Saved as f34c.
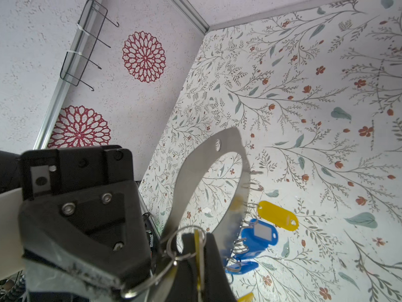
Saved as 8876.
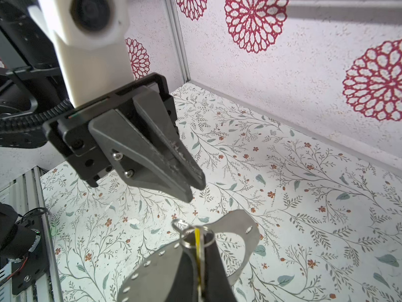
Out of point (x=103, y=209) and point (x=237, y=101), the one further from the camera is point (x=237, y=101).
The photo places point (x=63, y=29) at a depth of 8.6 cm.
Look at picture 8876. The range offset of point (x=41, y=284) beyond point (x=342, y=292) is 9.3 cm.
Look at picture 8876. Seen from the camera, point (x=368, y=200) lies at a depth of 37.6 cm.
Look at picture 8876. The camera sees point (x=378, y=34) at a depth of 33.0 cm.
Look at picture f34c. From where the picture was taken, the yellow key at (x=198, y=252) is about 7.8 cm away.
